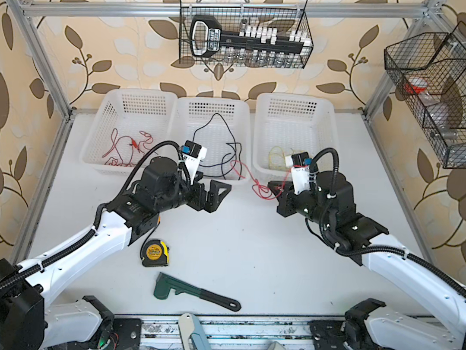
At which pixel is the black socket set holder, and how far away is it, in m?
(207, 36), 0.853 m
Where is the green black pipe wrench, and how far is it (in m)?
(166, 284), 0.818 m
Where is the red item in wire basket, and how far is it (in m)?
(415, 86), 0.818 m
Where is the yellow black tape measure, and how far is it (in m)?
(156, 253), 0.852 m
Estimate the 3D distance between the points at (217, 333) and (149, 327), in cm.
16.4
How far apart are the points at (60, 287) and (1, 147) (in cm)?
56.9
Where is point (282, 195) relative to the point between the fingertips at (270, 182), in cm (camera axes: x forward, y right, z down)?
-10.5, 0.4, 1.5
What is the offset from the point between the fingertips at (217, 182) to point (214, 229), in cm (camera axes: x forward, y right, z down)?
15.1, 0.2, 15.5
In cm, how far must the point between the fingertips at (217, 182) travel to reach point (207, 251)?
22.4
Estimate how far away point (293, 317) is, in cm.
78.1
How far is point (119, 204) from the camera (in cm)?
59.7
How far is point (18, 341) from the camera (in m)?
0.408
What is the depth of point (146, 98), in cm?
115.7
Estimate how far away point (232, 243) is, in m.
0.908
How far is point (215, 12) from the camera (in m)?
0.925
